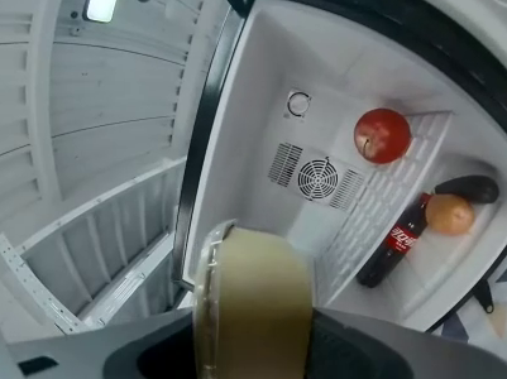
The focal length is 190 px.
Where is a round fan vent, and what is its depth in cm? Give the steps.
Pixel: (317, 181)
Endpoints: (314, 159), (321, 199)
Apparent size = sqrt((321 - 314)^2 + (199 - 159)^2) = 41 px
Real size ≈ 8.3 cm
Depth = focal length * real size / apparent size = 190 * 8.3 / 41 = 38.5 cm
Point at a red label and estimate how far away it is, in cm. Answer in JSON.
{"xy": [397, 239], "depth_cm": 33.6}
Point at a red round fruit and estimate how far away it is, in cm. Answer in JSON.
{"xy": [383, 134], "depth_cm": 21.4}
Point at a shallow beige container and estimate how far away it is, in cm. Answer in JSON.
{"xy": [257, 318], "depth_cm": 7.3}
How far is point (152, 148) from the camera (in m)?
2.305
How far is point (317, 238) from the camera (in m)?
0.433
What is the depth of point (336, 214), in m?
0.398
